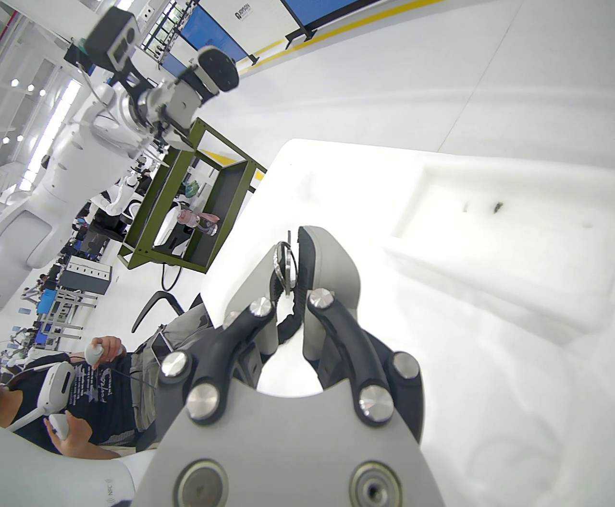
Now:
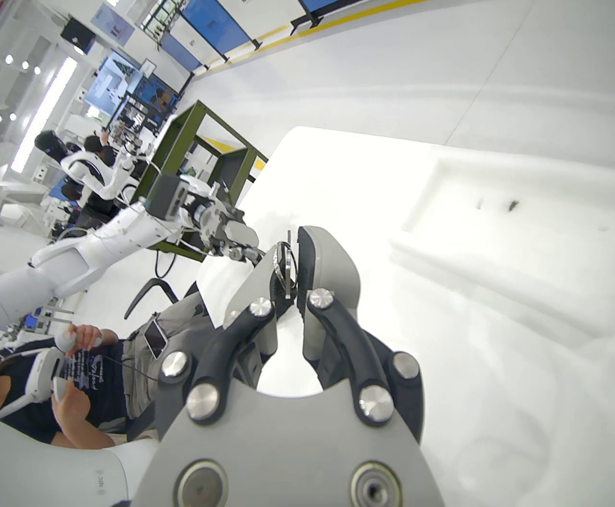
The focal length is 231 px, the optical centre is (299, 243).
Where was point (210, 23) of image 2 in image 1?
[208, 41]
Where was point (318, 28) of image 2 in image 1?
[313, 40]
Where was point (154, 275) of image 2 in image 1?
[161, 288]
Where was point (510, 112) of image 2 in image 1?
[503, 113]
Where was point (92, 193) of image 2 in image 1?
[99, 209]
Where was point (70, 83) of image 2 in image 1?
[75, 104]
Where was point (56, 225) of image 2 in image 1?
[65, 242]
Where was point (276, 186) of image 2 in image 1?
[274, 197]
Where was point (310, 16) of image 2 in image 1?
[304, 30]
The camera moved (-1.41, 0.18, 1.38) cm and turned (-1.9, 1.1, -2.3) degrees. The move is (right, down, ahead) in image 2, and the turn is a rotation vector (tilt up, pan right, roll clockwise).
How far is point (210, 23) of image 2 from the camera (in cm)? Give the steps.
Same point in image 1: (208, 41)
Lens distortion: too large to triangulate
Estimated depth: about 315.0 cm
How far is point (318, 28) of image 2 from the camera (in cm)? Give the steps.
Same point in image 1: (313, 40)
Lens distortion: too large to triangulate
Estimated depth: about 219.0 cm
